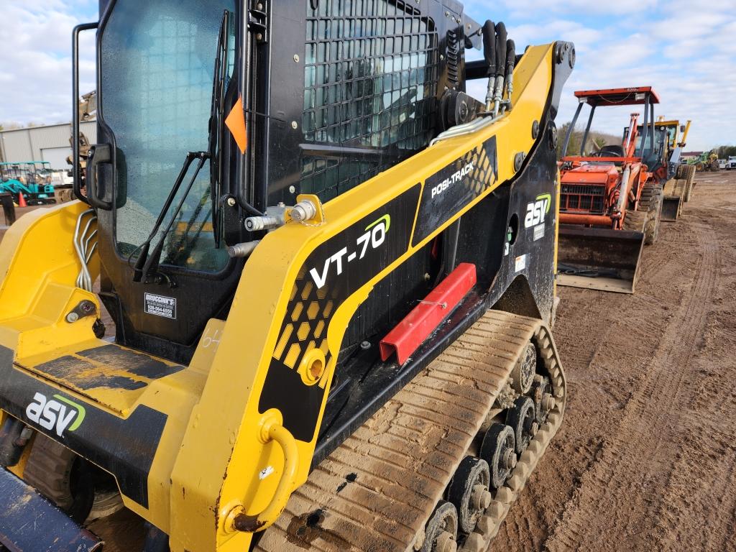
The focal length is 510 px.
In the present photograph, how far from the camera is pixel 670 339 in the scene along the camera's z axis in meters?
5.10

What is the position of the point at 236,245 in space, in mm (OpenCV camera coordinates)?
(-391, -91, 1518)

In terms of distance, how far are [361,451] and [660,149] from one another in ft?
39.8

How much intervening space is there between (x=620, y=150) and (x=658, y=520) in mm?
10058

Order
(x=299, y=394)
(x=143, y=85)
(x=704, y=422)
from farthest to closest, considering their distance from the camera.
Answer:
(x=704, y=422) → (x=143, y=85) → (x=299, y=394)

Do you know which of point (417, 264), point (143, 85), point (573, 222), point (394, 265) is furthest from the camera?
point (573, 222)

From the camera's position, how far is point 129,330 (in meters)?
2.28

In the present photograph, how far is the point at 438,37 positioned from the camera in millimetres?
2441

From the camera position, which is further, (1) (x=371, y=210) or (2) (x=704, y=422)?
(2) (x=704, y=422)

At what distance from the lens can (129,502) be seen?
1.41m

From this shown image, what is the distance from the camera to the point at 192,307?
200cm

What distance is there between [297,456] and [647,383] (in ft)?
12.5

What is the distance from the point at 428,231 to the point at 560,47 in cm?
177

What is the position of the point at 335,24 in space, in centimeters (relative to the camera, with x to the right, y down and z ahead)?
(-12, -92, 188)

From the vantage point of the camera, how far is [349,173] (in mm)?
2072

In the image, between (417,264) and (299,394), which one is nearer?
(299,394)

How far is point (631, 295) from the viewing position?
21.5ft

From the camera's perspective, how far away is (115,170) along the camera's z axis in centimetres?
218

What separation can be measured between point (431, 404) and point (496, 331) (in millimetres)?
703

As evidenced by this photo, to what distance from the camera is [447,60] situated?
2.53 meters

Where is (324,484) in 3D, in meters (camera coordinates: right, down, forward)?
(-0.14, 0.68, 1.68)

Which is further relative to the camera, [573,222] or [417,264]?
[573,222]

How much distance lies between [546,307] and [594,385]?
3.52 ft
